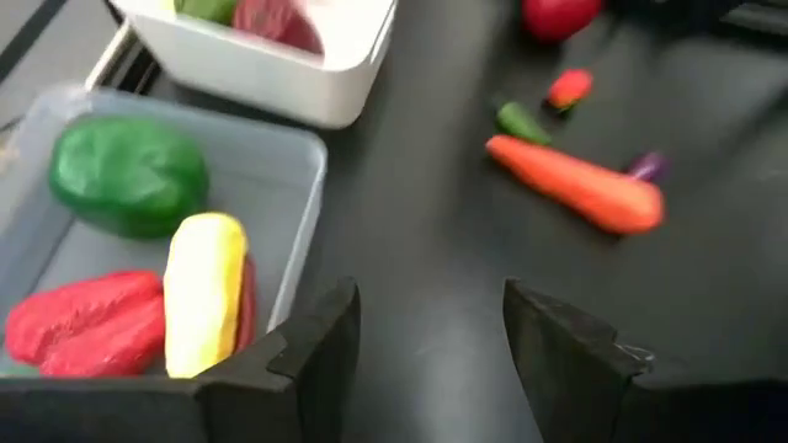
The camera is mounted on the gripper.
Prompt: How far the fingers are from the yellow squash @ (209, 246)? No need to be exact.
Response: 16 centimetres

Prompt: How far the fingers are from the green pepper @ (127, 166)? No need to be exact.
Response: 22 centimetres

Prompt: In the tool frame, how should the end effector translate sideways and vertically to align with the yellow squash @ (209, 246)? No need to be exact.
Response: left: 12 centimetres and down: 3 centimetres

